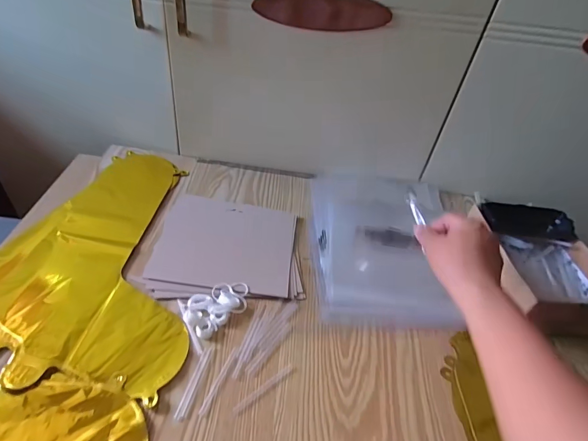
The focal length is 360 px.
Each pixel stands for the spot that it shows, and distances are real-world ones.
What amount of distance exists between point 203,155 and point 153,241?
0.238m

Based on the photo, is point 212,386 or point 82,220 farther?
point 82,220

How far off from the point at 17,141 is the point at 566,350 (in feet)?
3.600

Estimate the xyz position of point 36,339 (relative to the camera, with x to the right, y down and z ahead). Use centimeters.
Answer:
(-28.8, 13.2, 38.2)

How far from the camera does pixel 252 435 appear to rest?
355mm

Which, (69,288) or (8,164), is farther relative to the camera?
(8,164)

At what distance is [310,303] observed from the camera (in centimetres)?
48.0

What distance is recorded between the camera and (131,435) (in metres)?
0.335

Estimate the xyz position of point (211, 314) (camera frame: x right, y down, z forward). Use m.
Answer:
(-0.103, 0.115, 0.438)

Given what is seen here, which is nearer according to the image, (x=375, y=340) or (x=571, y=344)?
(x=375, y=340)

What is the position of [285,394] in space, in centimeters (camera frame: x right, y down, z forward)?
(-1.1, 18.6, 38.9)

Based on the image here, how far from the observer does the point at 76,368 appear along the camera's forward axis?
1.212 ft

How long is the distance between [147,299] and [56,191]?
0.900ft

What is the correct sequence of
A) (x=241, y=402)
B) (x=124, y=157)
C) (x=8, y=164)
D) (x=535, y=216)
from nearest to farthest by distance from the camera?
1. (x=241, y=402)
2. (x=535, y=216)
3. (x=124, y=157)
4. (x=8, y=164)

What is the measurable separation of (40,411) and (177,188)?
1.247 feet

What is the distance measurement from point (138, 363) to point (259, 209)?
11.79 inches

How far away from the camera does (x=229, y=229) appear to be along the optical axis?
56.0cm

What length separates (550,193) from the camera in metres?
0.738

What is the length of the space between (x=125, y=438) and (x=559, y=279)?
1.831ft

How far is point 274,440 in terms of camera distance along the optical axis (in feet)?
1.167

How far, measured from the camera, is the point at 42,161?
2.812 feet

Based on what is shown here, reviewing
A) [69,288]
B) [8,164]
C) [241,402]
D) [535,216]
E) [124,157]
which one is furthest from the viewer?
[8,164]

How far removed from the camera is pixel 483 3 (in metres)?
0.526
